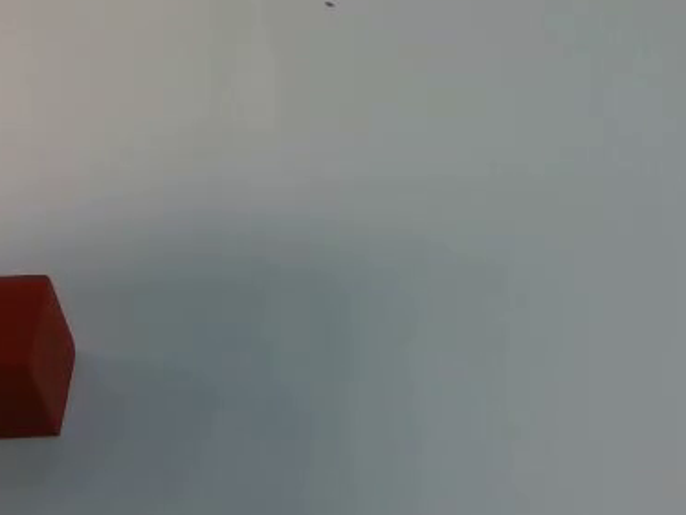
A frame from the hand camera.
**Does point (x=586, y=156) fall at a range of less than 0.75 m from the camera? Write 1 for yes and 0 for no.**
1

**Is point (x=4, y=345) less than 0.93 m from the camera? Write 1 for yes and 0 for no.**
1

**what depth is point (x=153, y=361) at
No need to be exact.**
Estimated at 0.51 m.

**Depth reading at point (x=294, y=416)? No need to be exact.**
0.48 m, roughly.

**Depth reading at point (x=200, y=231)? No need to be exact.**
0.56 m from the camera.

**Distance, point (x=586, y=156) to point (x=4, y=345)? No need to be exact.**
It comes to 0.31 m.

